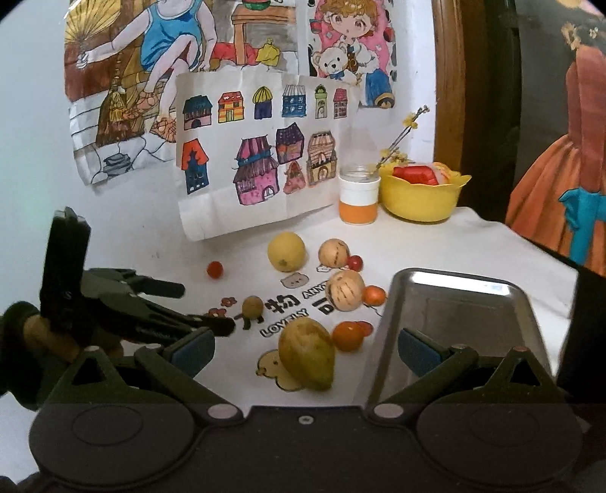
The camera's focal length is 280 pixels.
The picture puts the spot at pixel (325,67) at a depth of 0.434 m.
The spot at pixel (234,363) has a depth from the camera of 0.278 m.
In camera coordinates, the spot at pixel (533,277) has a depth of 0.377 m.
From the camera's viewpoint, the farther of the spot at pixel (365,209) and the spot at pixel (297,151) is the spot at pixel (365,209).
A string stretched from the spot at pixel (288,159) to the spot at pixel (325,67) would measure 0.198 m.
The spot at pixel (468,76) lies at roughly 0.481 m from the camera.
